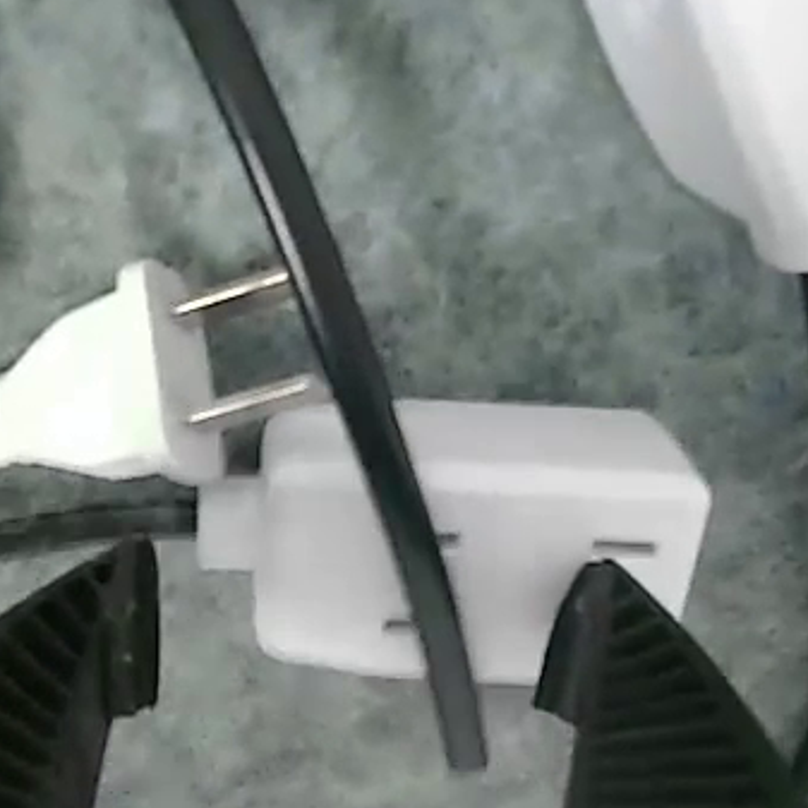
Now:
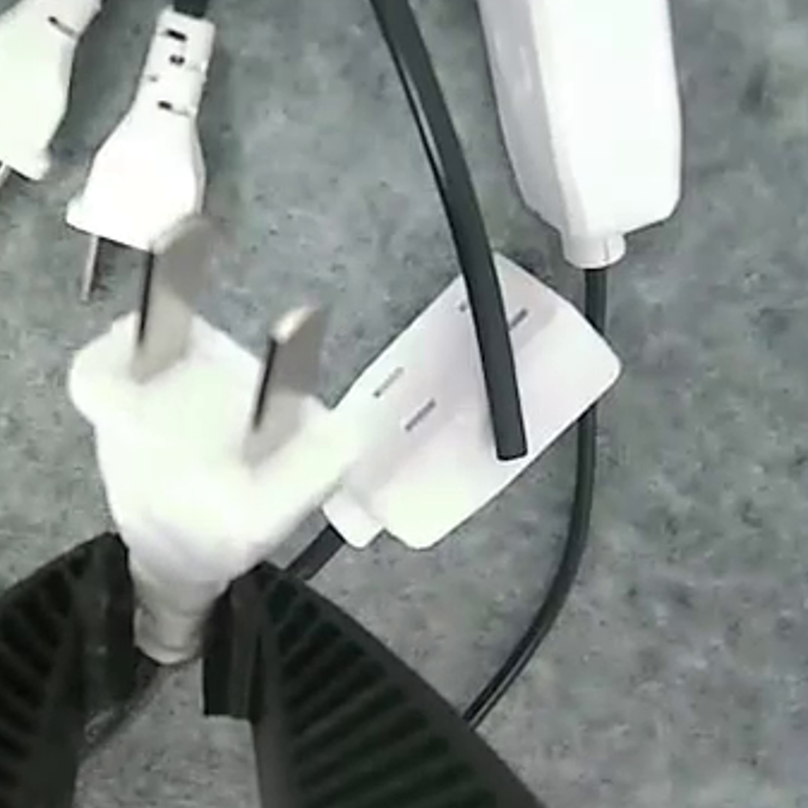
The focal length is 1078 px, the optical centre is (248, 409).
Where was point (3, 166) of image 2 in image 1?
out of view
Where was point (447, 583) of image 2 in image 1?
hidden
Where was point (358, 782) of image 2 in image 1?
on the gripper
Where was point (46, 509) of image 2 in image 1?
hidden
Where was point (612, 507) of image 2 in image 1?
out of view
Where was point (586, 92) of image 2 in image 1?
out of view
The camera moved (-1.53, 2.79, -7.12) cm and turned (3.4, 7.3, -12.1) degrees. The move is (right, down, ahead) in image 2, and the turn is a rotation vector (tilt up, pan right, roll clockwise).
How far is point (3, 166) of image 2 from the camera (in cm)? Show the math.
Same point in image 1: out of view, so can't triangulate
Depth by eye ≈ 19.1 cm
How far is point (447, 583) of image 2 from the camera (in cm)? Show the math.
Same point in image 1: hidden, so can't triangulate
Depth by eye ≈ 22.9 cm
